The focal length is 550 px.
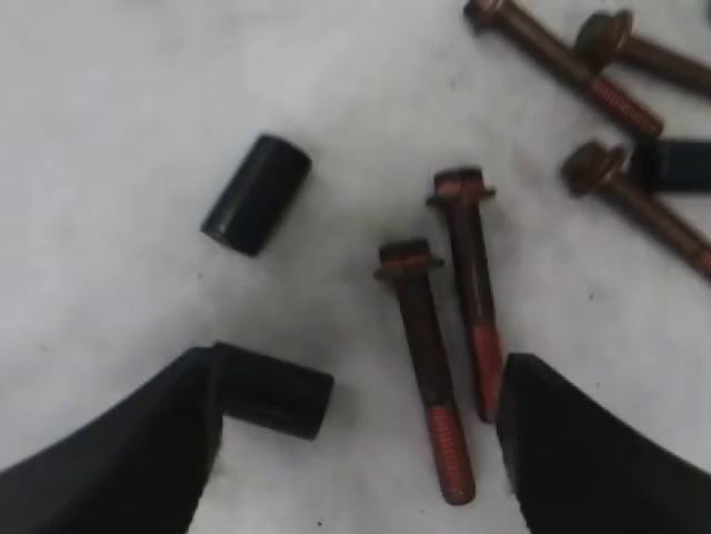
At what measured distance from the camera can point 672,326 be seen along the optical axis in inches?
6.66

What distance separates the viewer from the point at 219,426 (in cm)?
12.3

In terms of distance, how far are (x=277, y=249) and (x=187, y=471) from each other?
7.3 cm

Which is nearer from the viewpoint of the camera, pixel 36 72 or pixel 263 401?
pixel 263 401

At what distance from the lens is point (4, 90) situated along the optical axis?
16.3 cm

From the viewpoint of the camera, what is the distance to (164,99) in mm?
167

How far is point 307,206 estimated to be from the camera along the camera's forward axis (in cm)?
16.6

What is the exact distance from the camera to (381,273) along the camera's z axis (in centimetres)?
15.7

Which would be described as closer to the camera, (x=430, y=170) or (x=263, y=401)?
(x=263, y=401)

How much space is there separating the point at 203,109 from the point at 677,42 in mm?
159

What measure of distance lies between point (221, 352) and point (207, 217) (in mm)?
40

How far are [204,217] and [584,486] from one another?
0.393 feet

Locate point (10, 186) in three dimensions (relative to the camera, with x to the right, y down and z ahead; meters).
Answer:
(-0.099, -0.016, 0.158)

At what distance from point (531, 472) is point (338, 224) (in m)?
0.087

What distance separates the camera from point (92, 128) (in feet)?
0.537

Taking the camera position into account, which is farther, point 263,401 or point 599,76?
point 599,76

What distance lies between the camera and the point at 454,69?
17.8 cm

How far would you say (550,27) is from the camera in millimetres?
184

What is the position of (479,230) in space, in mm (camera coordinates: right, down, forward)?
(36, -4, 160)

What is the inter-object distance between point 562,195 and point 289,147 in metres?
0.087

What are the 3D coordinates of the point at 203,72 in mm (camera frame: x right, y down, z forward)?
(-47, -53, 170)
